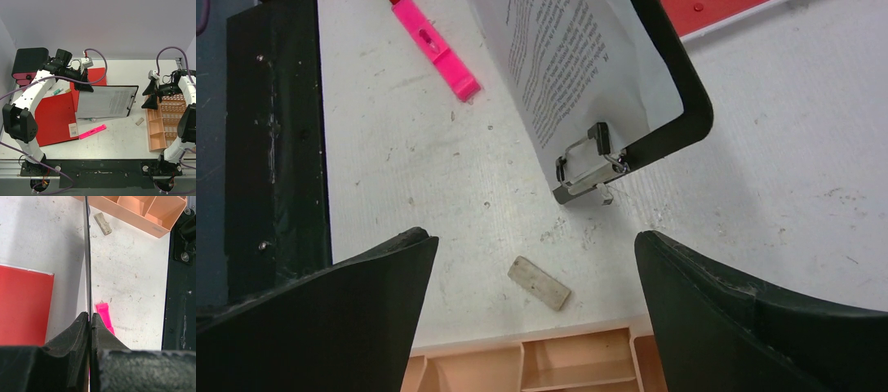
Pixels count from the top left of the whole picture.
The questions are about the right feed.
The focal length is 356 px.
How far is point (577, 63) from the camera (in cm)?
16.3
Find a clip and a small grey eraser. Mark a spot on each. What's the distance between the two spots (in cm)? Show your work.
Clip: at (587, 168), depth ≈ 19.4 cm
Small grey eraser: at (539, 282), depth ≈ 30.1 cm
Difference across the image ≈ 9.3 cm
Depth difference = 30.1 - 19.4 = 10.7 cm
Total distance = √(difference across the image² + depth difference²) = √(9.3² + 10.7²) = 14.2 cm
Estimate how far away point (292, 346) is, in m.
0.065
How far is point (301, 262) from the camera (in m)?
0.369
